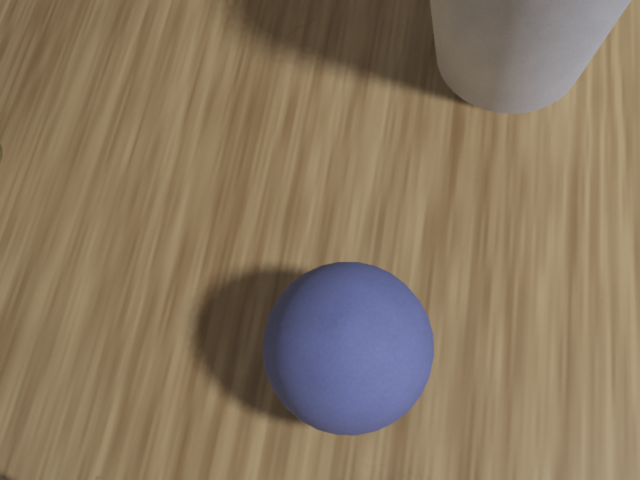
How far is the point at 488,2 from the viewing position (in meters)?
0.226

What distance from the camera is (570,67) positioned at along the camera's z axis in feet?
0.860

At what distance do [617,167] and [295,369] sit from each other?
161 millimetres

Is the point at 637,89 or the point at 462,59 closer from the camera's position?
the point at 462,59

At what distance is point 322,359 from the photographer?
0.203 meters

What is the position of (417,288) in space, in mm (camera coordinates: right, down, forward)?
(38, 19, 266)

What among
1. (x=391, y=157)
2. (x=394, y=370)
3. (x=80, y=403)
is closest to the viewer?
(x=394, y=370)

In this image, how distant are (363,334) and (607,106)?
0.162 metres

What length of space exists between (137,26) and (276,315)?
18.4 centimetres

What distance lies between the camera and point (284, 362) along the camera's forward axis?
210 mm

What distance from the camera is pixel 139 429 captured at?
254mm

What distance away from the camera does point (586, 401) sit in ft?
0.798

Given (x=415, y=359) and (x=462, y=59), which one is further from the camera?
(x=462, y=59)

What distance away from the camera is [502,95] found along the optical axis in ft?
0.914

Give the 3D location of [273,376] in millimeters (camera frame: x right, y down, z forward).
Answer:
(-15, 43, 217)

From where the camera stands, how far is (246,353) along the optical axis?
10.30 inches

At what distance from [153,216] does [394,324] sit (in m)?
0.128

